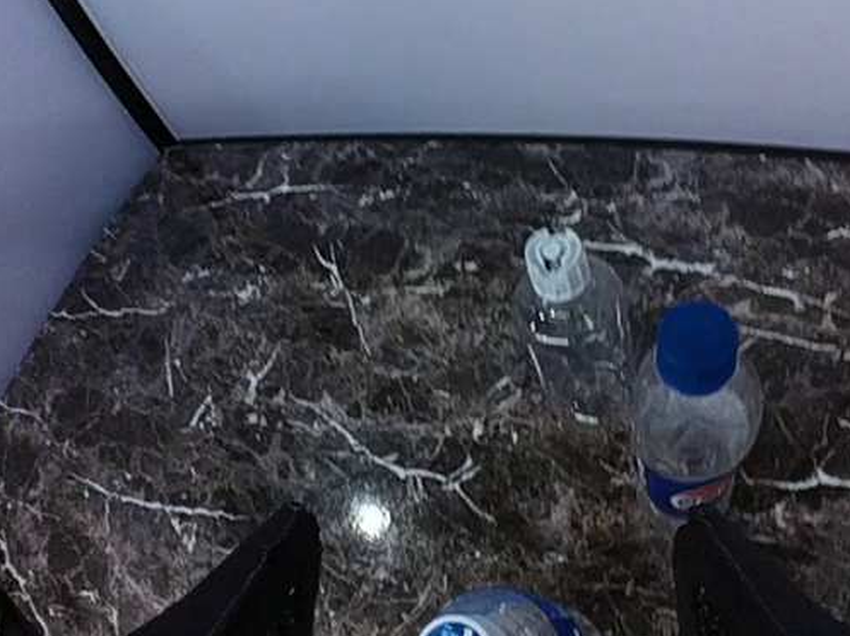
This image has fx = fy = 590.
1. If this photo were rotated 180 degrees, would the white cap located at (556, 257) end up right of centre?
No
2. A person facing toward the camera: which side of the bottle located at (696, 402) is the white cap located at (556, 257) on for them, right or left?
Right
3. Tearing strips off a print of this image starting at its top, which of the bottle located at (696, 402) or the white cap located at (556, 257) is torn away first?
The white cap
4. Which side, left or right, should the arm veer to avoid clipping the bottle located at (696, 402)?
Left
